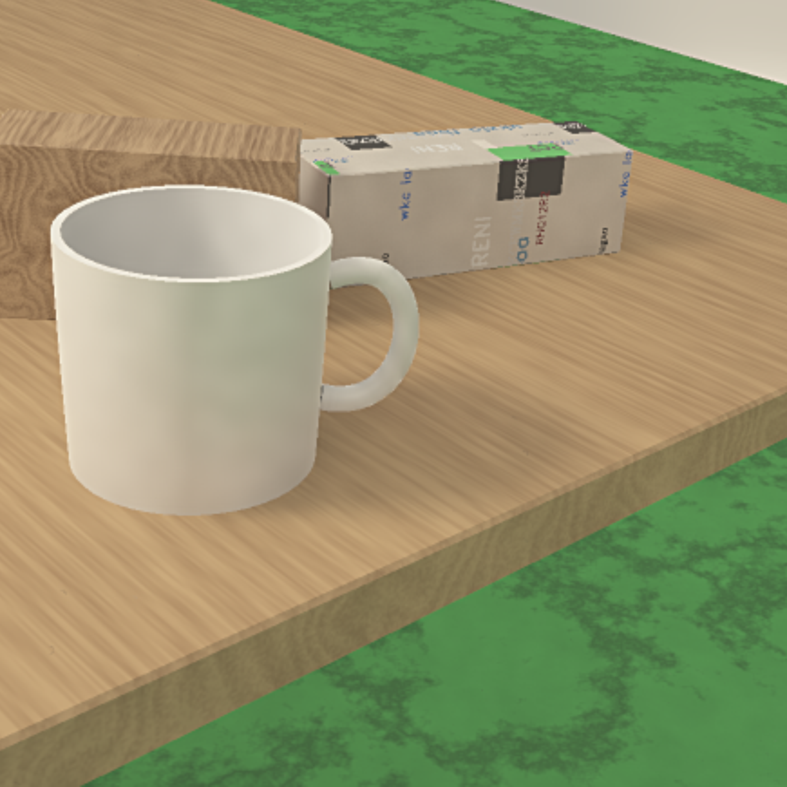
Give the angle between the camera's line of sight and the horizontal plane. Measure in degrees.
27°.
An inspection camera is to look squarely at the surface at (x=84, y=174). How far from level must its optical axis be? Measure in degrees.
0°.
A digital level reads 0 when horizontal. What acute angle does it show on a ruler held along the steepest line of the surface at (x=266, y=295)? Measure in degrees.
89°.
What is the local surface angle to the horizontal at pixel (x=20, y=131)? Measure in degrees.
0°.
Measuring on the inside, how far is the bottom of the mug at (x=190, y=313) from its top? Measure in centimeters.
8.3 cm.
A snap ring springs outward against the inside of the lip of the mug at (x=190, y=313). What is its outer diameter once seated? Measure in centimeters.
9.1 cm.
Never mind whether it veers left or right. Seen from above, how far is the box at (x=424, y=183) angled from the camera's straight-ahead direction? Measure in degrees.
62°.
